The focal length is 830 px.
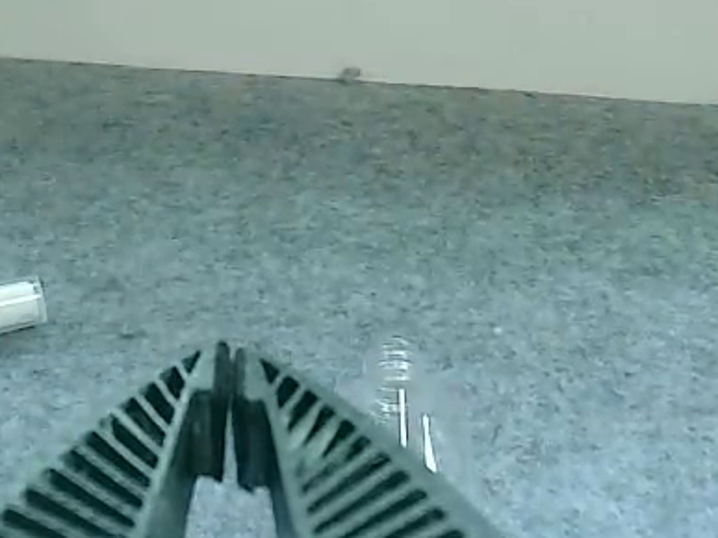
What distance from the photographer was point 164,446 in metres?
0.106

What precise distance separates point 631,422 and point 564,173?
5.81 inches

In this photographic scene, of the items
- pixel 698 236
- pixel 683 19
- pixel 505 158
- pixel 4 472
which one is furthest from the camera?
pixel 683 19

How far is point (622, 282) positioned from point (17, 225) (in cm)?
24.3

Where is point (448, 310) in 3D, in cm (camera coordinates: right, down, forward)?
(3.3, 1.5, 31.6)

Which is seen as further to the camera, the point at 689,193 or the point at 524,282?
the point at 689,193

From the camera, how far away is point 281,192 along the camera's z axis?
0.367 metres

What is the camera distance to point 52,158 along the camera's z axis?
0.372m

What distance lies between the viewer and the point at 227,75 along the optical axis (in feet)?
1.465

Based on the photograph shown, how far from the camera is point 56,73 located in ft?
1.427

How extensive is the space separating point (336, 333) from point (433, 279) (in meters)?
0.050

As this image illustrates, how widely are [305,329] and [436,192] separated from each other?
109mm

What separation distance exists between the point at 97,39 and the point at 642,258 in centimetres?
29.9

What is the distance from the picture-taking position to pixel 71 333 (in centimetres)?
28.9

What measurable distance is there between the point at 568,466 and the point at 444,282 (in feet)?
0.288

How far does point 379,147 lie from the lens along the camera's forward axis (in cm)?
40.2

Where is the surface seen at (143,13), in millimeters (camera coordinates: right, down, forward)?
(-115, -137, 433)

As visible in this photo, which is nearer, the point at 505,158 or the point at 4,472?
the point at 4,472

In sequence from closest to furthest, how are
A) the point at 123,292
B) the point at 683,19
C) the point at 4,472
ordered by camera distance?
the point at 4,472 < the point at 123,292 < the point at 683,19

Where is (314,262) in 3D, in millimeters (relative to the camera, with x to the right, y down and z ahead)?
(-18, -3, 330)

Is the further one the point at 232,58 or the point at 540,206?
the point at 232,58

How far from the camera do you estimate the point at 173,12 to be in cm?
43.3

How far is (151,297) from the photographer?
1.004ft
